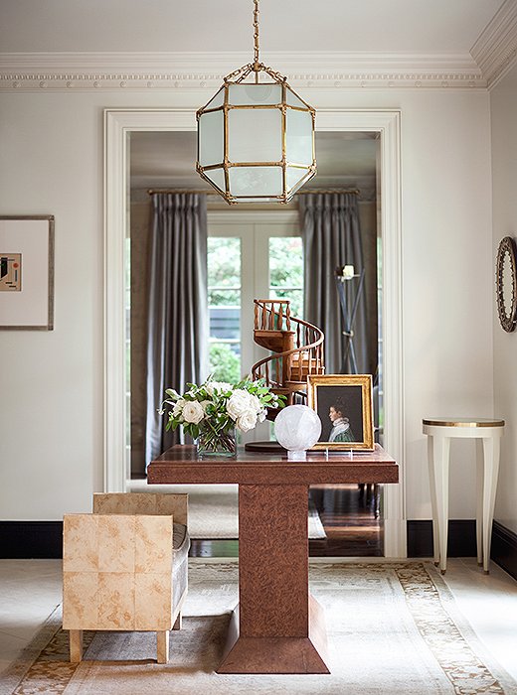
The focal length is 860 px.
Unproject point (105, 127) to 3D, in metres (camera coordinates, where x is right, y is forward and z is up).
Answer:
(-0.94, 5.29, 1.35)

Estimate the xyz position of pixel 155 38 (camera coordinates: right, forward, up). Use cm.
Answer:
(-59, 496, 178)

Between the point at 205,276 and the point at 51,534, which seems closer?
the point at 51,534

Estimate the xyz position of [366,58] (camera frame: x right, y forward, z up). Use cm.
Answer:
(66, 525, 177)

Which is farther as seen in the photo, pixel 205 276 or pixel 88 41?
pixel 205 276

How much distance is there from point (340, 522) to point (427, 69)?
3.24 meters

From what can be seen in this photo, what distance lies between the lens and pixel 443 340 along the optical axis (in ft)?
17.4

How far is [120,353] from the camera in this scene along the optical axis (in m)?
5.29

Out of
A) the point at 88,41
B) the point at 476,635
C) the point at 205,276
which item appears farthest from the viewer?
the point at 205,276

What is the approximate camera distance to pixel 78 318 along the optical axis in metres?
5.30

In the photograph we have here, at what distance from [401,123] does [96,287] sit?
7.00ft

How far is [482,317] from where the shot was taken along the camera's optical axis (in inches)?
208

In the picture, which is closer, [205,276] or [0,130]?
[0,130]

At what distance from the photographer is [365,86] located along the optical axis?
5.34 meters

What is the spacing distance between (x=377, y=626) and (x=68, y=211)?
3071mm

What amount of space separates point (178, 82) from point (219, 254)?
13.1ft

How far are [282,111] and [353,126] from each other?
228 cm

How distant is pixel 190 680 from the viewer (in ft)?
10.3

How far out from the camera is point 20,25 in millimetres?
4742

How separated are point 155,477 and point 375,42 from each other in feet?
10.2

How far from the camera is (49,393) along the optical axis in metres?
5.29

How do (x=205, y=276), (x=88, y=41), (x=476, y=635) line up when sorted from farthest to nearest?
(x=205, y=276) > (x=88, y=41) > (x=476, y=635)

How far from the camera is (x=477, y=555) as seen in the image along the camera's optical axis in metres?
5.08
